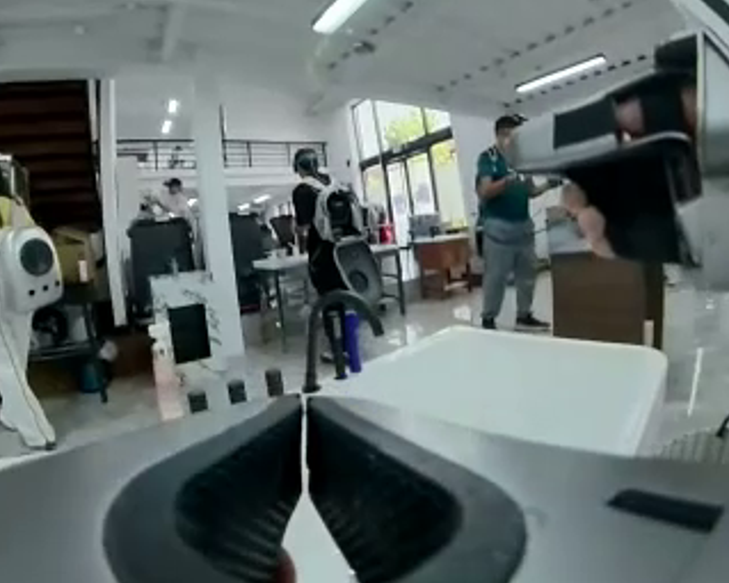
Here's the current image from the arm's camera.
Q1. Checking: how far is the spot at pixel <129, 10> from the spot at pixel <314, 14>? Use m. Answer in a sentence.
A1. They're about 1.57 metres apart.

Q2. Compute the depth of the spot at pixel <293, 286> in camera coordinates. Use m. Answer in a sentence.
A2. The camera is 3.69 metres from the spot at pixel <293, 286>.

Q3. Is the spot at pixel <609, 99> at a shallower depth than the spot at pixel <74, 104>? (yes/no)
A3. yes

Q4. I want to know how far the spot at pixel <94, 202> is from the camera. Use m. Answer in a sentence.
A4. The spot at pixel <94, 202> sits about 3.21 metres away.

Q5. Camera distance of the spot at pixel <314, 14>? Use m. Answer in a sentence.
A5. The camera is 2.37 metres from the spot at pixel <314, 14>.

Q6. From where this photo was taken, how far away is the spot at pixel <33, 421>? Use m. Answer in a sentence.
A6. It's about 1.47 metres away.

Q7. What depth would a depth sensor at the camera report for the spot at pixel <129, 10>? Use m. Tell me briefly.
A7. Roughly 1.67 metres.

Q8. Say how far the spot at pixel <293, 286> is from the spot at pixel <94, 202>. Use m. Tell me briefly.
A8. roughly 2.62 metres

